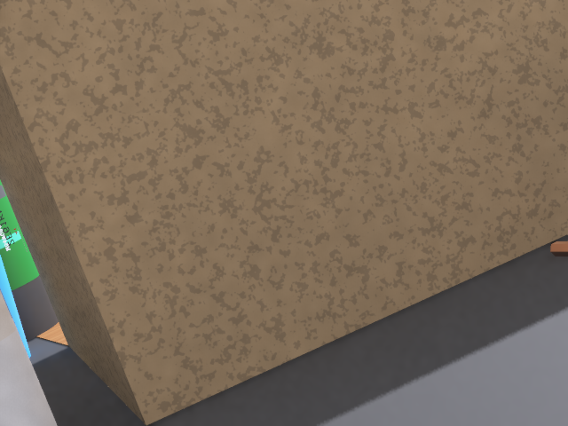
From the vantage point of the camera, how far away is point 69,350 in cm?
89.2

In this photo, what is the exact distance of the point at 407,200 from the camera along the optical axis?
65.1cm

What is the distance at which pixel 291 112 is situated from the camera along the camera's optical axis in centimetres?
63.2

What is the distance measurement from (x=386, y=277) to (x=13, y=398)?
194mm

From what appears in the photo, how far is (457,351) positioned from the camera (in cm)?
54.9

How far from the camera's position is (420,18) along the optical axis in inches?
25.59

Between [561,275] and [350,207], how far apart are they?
108mm

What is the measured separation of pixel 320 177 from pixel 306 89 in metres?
0.044

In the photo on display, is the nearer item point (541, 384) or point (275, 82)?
point (541, 384)

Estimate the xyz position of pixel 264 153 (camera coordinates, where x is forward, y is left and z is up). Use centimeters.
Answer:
(62.9, 0.9, 2.9)

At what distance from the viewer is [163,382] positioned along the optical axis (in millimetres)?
618

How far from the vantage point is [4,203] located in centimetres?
100.0

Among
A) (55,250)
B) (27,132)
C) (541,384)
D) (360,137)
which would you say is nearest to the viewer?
(541,384)

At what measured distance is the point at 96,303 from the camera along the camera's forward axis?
2.002 ft

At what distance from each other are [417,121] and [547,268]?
0.097m

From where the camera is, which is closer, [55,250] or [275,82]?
[275,82]

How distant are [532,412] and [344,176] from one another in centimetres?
22.0

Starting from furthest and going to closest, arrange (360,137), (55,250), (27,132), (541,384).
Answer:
1. (55,250)
2. (360,137)
3. (27,132)
4. (541,384)

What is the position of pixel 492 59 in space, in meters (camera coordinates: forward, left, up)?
(0.662, -0.106, 0.078)

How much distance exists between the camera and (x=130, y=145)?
61.1 cm

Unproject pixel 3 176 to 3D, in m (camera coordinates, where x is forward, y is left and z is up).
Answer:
(0.842, 0.182, 0.024)

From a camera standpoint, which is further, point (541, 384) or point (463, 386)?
point (463, 386)

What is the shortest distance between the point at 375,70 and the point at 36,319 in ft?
1.476
